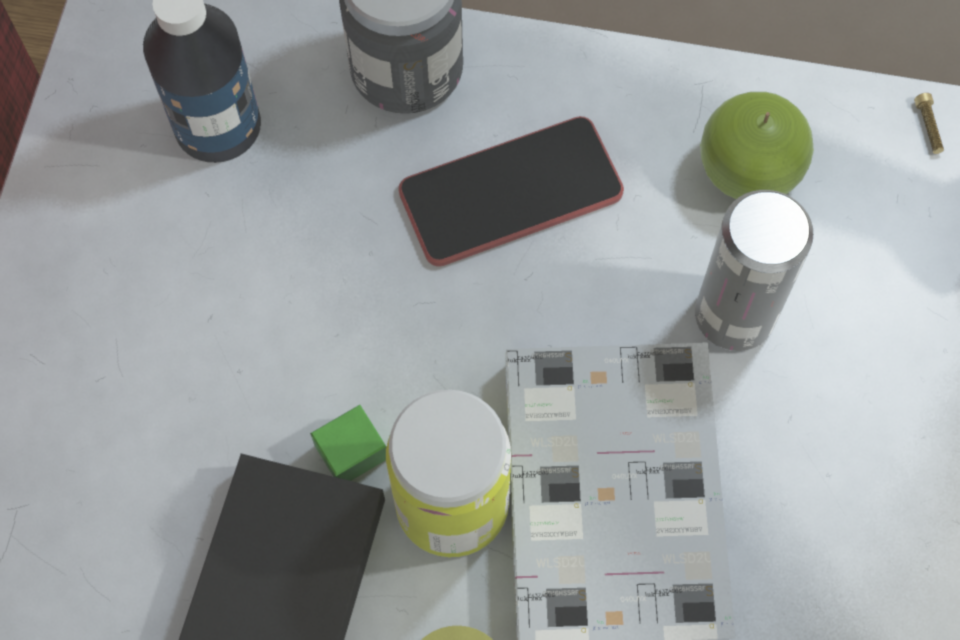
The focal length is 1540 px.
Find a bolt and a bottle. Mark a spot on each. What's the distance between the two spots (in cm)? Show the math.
Bolt: at (929, 120), depth ≈ 105.7 cm
Bottle: at (202, 79), depth ≈ 96.1 cm
Gap in the image plane ≈ 48.2 cm
Depth gap = 105.7 − 96.1 = 9.6 cm
Straight-line distance = √(gap in the image plane² + depth gap²) = √(48.2² + 9.6²) = 49.1 cm
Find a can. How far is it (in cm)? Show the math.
Pixel: (753, 269)
Edge pixels: (711, 257), (793, 284)
Apparent size = √((793 − 711)² + (284 − 257)²) = 86 px
True size ≈ 5.0 cm
Depth = focal length × true size ÷ apparent size = 1540 × 5.0 ÷ 86 = 89.5 cm
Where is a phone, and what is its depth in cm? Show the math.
Pixel: (510, 190)
Edge pixels: (412, 225), (608, 154)
Apparent size = √((608 − 412)² + (225 − 154)²) = 208 px
True size ≈ 14.2 cm
Depth = focal length × true size ÷ apparent size = 1540 × 14.2 ÷ 208 = 105.1 cm
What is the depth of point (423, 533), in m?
0.907
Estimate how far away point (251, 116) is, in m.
1.037
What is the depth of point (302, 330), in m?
1.010
